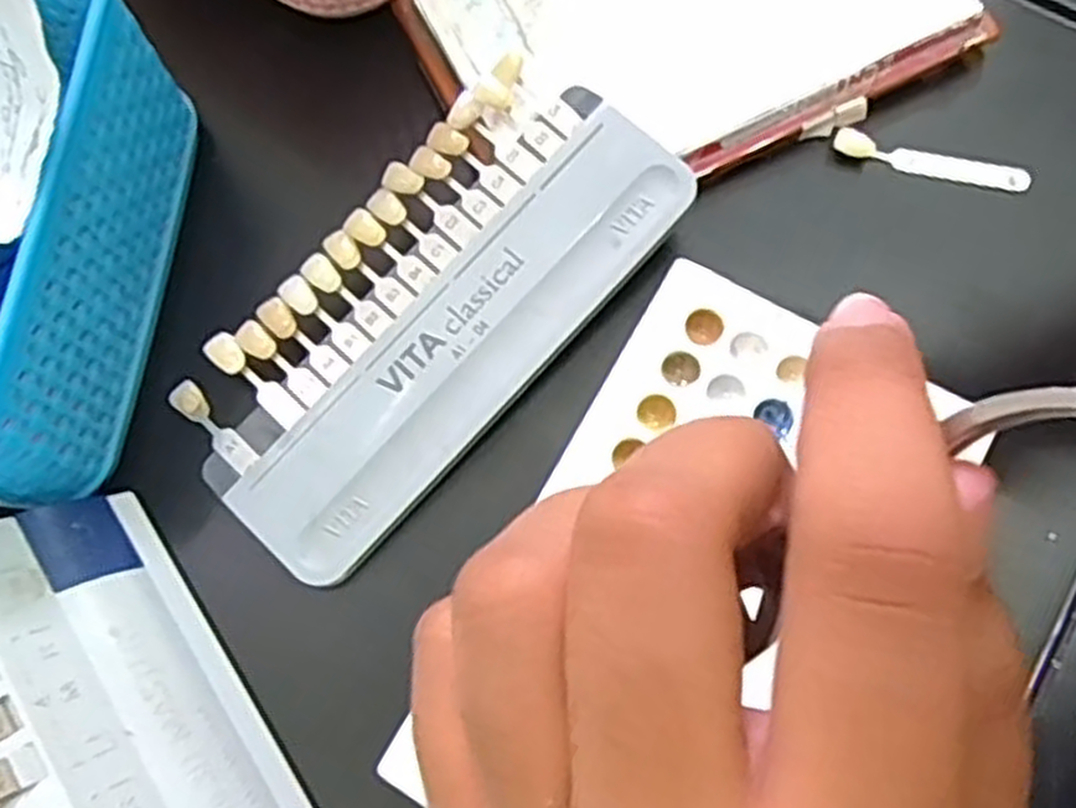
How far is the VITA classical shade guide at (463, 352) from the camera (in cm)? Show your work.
Edge pixels: (621, 112), (227, 510)
True size ≈ 14.9 cm
Size in the image = sqrt((621 - 227)^2 + (510 - 112)^2) = 560 px
Focal length ≈ 910 px
Distance from the camera = focal length * true size / size in the image = 910 * 14.9 / 560 = 24.2 cm
